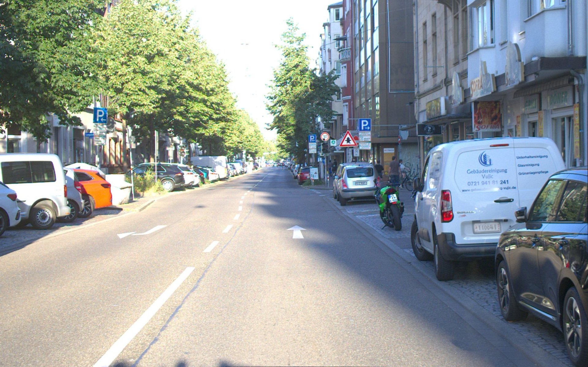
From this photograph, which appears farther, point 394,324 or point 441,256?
point 441,256

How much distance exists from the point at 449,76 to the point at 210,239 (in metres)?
23.2

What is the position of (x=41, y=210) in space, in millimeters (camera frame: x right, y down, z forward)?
(-5964, 730, 24947)

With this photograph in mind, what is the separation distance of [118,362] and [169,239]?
14.1m

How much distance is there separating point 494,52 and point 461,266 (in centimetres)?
1919

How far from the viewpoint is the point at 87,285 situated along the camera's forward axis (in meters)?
13.6

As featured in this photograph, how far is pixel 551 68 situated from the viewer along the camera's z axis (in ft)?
73.7

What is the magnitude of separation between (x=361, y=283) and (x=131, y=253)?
19.6 ft

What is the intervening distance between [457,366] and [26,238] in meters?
15.6

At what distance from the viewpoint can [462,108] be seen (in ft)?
113

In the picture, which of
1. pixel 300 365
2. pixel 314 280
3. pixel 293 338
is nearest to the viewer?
pixel 300 365

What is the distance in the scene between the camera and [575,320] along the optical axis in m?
7.69

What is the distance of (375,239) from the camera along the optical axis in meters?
22.3

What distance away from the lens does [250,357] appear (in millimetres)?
8520

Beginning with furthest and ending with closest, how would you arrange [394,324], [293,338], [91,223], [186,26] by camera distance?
[186,26] → [91,223] → [394,324] → [293,338]

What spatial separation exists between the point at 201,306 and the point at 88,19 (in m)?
22.1

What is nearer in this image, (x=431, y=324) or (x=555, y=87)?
(x=431, y=324)

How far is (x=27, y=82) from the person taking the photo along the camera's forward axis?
31.3 metres

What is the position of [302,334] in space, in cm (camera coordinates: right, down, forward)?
(10, 143, 978)

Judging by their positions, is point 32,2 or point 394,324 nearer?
point 394,324

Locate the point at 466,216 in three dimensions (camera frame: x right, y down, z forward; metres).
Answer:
(2.20, 0.45, 13.21)

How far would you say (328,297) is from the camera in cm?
1238

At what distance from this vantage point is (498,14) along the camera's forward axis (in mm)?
31623
